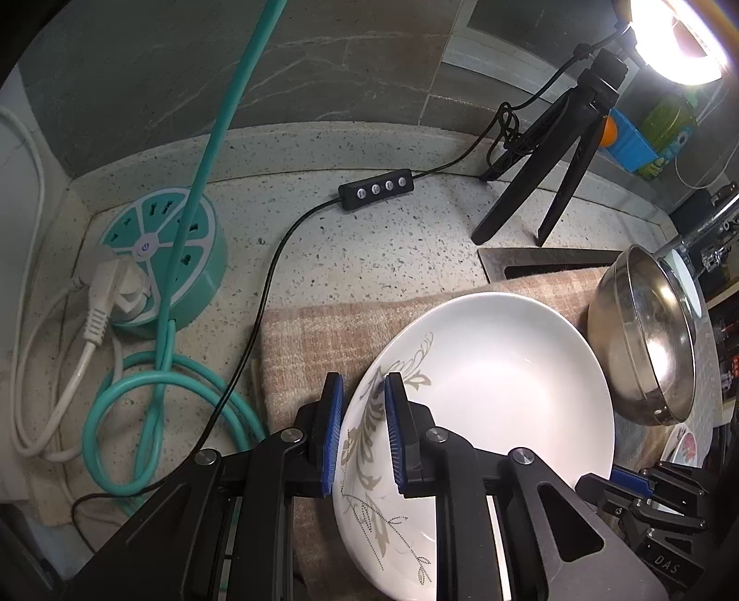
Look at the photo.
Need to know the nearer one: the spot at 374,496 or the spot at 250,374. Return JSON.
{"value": "spot at 374,496"}
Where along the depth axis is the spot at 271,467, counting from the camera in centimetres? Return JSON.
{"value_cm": 6.5}
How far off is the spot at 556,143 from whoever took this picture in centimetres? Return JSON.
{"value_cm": 14.3}
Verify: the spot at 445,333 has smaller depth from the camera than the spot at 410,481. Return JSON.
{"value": false}
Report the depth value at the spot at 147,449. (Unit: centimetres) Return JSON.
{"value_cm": 11.6}
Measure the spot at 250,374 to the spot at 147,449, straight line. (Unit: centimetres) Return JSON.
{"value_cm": 8.6}
